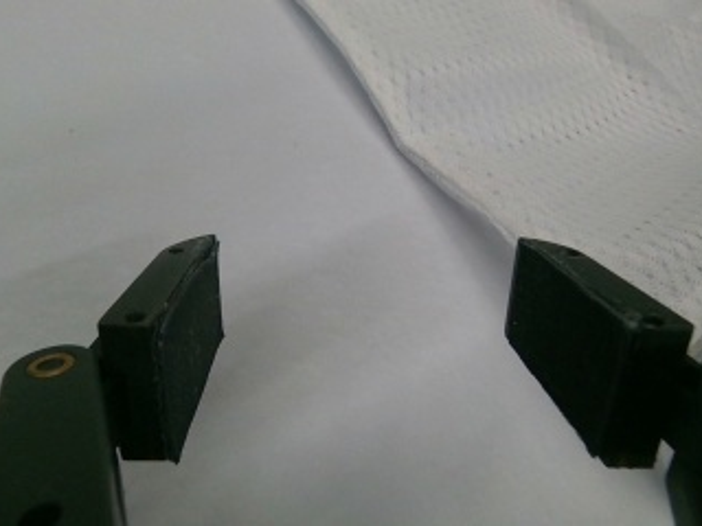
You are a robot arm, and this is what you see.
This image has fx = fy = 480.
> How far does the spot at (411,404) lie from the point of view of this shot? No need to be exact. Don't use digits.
fourteen centimetres
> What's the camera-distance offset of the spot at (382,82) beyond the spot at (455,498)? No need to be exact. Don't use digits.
five centimetres
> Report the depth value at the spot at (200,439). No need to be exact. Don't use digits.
twelve centimetres
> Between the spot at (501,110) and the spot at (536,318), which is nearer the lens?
the spot at (536,318)
